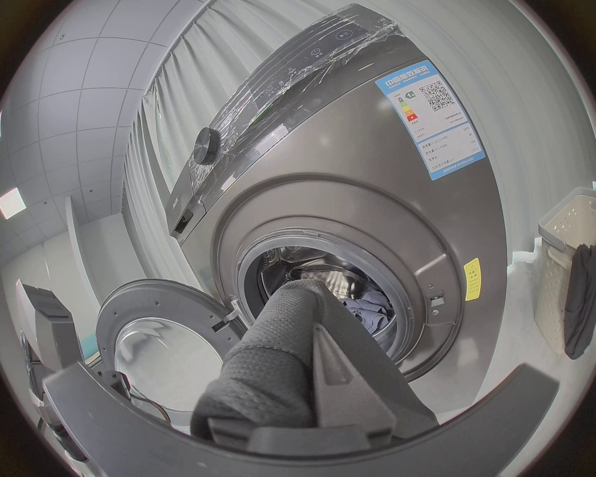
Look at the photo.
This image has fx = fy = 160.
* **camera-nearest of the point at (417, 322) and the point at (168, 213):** point at (417, 322)
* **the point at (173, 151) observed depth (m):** 1.068
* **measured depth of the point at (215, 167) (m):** 0.213
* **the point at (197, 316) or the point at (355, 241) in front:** point at (355, 241)
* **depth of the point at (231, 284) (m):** 0.326
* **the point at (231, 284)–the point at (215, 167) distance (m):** 0.235
